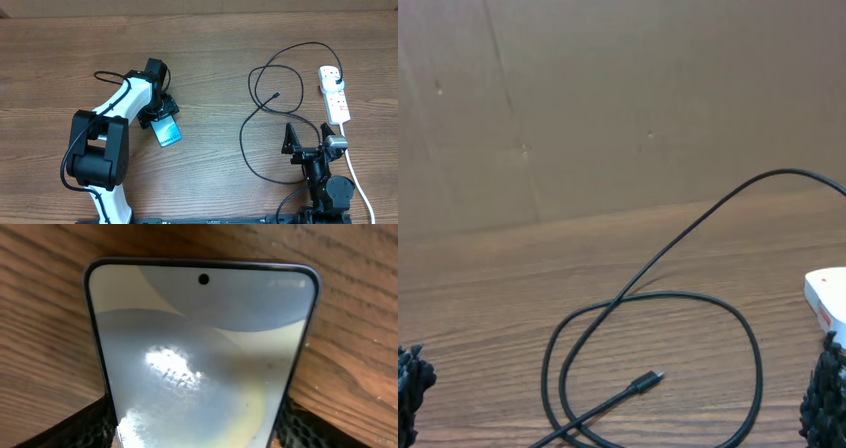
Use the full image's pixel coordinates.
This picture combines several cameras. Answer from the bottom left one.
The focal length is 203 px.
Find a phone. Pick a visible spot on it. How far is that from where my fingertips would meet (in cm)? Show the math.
Where the fingertips would meet: pixel (197, 407), depth ≈ 9.5 cm
Phone: pixel (202, 348), depth ≈ 7.4 cm
Ahead = object depth - fingertip depth = 7.4 - 9.5 = -2.1 cm
Right of the fingertips ≈ 0.2 cm
Down from the fingertips ≈ -2.9 cm
Straight-line distance = √(ahead² + right² + down²) = √((-2.1)² + 0.2² + (-2.9)²) = 3.6 cm
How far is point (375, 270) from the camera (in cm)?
7.3
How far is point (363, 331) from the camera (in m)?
0.08
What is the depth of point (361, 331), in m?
0.08
